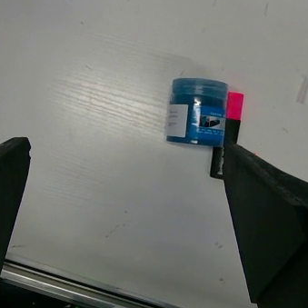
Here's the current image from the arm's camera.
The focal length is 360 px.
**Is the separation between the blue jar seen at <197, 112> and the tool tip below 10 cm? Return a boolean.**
false

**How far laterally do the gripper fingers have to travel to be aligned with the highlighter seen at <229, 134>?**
4.4 in to the right

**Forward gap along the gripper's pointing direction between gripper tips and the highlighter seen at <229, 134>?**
approx. 6.5 in

